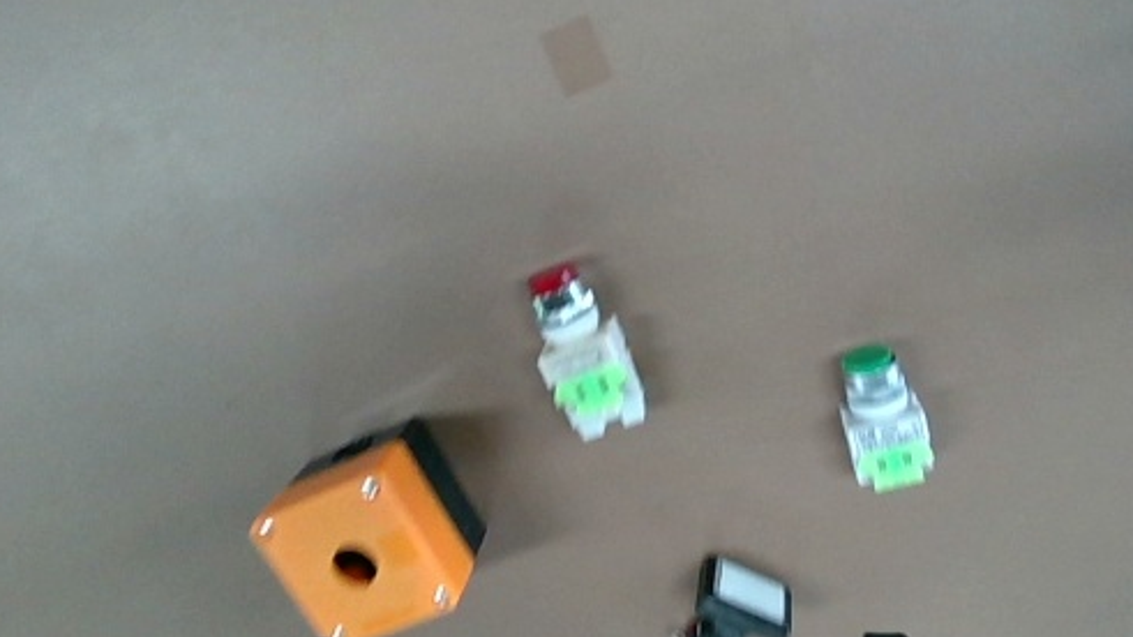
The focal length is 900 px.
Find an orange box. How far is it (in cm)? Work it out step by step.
Position in the image: (372, 538)
Edge pixels: (286, 590), (460, 491)
Apparent size = √((460 − 286)² + (590 − 491)²) = 200 px
Physical size ≈ 9.2 cm
Depth = focal length × physical size / apparent size = 900 × 9.2 / 200 = 41.4 cm
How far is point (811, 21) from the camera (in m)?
0.387
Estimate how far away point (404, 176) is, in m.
0.415
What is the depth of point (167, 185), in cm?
42.0
